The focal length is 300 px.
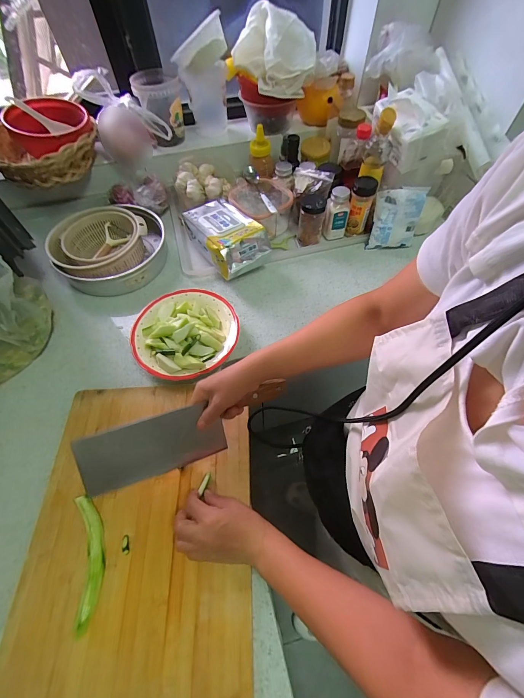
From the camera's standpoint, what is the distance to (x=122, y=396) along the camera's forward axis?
1.761ft

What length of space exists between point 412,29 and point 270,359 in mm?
808

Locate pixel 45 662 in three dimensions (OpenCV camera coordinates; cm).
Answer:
(-26.1, 37.9, 36.2)

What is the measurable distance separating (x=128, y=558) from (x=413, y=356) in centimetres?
45.4

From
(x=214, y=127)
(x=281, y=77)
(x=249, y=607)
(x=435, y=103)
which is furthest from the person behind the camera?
(x=214, y=127)

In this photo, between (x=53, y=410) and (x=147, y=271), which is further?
(x=147, y=271)

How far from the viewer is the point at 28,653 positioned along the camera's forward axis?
0.366m

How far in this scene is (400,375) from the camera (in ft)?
0.881

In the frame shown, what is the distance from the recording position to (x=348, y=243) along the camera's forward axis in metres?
0.763

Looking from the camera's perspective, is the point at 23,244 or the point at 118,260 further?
the point at 118,260

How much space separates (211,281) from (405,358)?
53.6cm

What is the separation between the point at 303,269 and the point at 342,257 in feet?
0.362

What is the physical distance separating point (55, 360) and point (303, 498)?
968 millimetres

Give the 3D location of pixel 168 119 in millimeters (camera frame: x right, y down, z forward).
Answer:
(-238, -583, 761)

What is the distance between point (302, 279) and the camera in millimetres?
707

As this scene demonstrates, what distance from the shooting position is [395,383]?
27.7 cm

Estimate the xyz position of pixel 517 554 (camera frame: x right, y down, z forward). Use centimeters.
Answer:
(13.0, 10.5, 15.3)

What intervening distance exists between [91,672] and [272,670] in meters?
0.218

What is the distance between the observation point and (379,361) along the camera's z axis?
0.298 metres

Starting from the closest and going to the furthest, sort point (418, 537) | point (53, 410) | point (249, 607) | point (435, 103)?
point (418, 537) → point (249, 607) → point (53, 410) → point (435, 103)

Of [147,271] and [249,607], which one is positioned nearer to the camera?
[249,607]

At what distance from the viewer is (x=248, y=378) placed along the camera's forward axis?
1.390ft

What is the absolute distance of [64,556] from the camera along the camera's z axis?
16.60 inches
